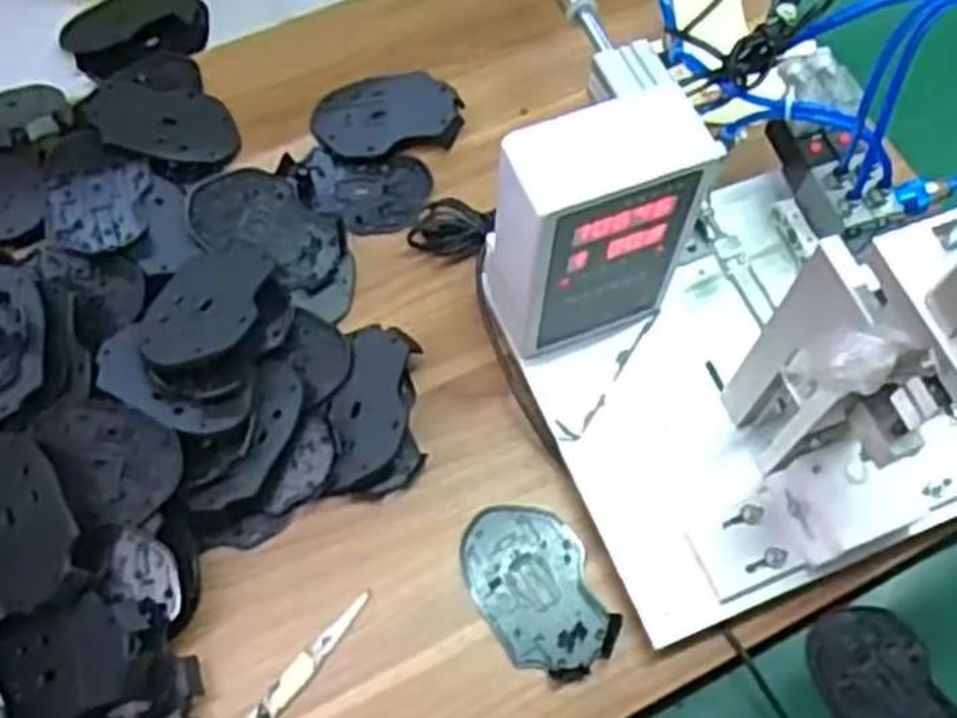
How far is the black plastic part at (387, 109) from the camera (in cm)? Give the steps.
Opposite edges: (310, 125), (464, 105)
True size ~ 12.2 cm
Apparent size = sqrt((464 - 310)**2 + (125 - 105)**2) = 155 px
Focal length ~ 990 px
Distance from the camera = focal length * true size / apparent size = 990 * 12.2 / 155 = 77.9 cm
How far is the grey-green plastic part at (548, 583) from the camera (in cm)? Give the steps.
Opposite edges: (489, 506), (580, 678)
True size ~ 12.5 cm
Apparent size = sqrt((580 - 489)**2 + (678 - 506)**2) = 195 px
Distance from the camera = focal length * true size / apparent size = 990 * 12.5 / 195 = 63.5 cm
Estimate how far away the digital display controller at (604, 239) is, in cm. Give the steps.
Opposite edges: (603, 102), (603, 333)
True size ~ 14.3 cm
Apparent size = 333 - 102 = 231 px
Distance from the camera = focal length * true size / apparent size = 990 * 14.3 / 231 = 61.3 cm
